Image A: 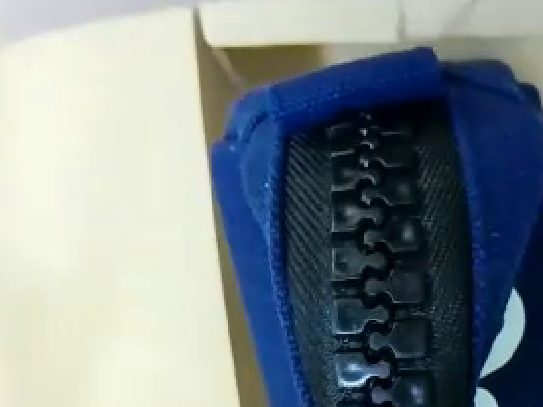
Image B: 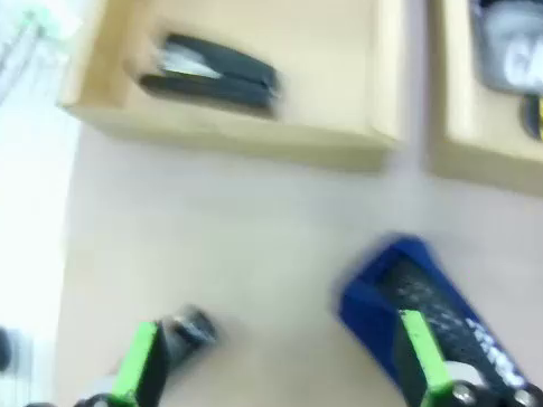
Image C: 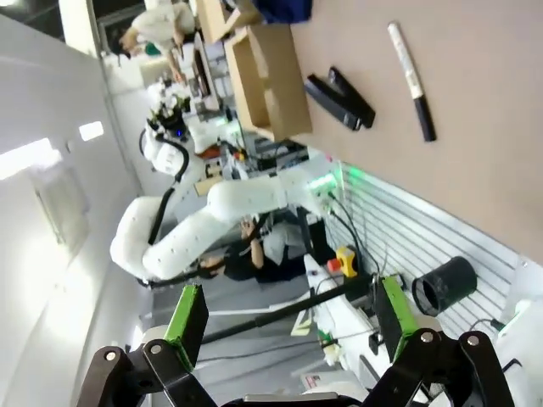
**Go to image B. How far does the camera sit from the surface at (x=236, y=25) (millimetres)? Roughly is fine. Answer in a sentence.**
The distance from the camera to the surface at (x=236, y=25) is 347 millimetres.

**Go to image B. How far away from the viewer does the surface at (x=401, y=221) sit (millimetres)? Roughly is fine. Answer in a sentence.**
From the lens, the surface at (x=401, y=221) is about 309 millimetres away.

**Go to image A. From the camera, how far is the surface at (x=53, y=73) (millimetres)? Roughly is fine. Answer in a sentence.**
The camera is separated from the surface at (x=53, y=73) by 283 millimetres.

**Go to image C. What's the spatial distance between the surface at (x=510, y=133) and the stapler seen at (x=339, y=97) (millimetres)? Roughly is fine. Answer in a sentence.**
In the real scene, the surface at (x=510, y=133) and the stapler seen at (x=339, y=97) are separated by 252 millimetres, point to point.

